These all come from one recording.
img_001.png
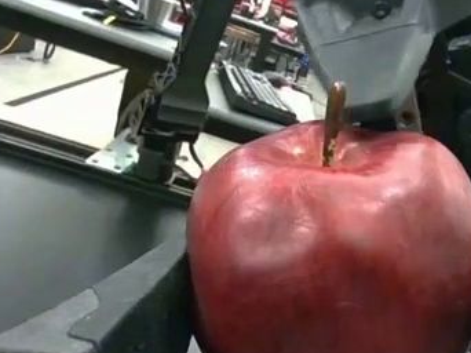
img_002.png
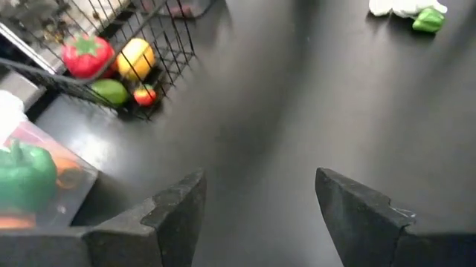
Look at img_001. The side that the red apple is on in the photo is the right.
